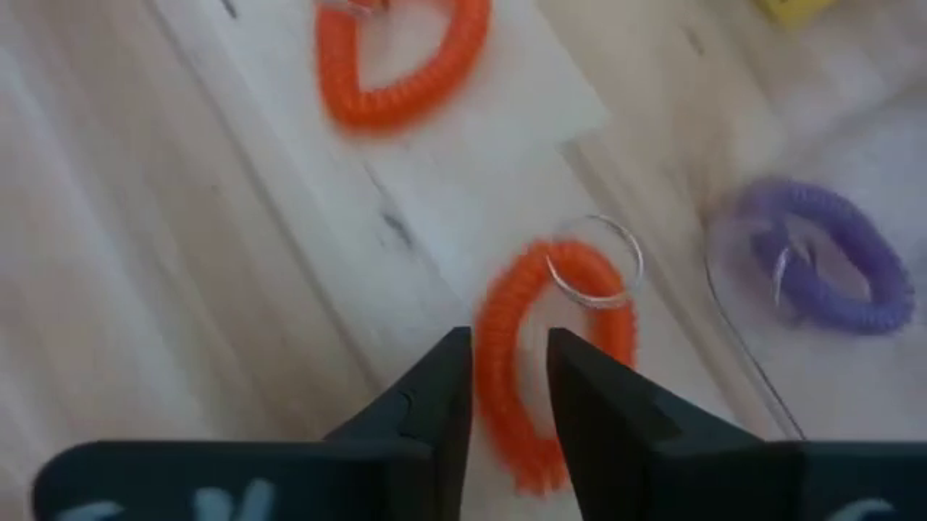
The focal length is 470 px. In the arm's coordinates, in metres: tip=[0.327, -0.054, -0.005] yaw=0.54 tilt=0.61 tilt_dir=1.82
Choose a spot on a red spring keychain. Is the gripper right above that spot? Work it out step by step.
Red spring keychain: at (498, 348)
Going straight down, the gripper lands at: (511, 344)
Gap right in the picture ≈ -0.004 m
Gap up in the picture ≈ 0.000 m
Picture right, in the arm's axes = (cos(yaw), sin(yaw)) = (cos(0.54), sin(0.54)) = (0.858, 0.514)
Picture up, in the arm's axes = (-sin(yaw), cos(yaw)) = (-0.514, 0.858)
Move = gap right · picture right + gap up · picture up = -0.004 · (0.858, 0.514) + 0.000 · (-0.514, 0.858) = (-0.003, -0.002) m
New position = tip + move = (0.327, -0.054) + (-0.003, -0.002) = (0.324, -0.056) m
Length of the move = √((-0.003)² + (-0.002)²) = 0.004 m
Lined up (within 0.02 m)? 0.004 < 0.02, so yes
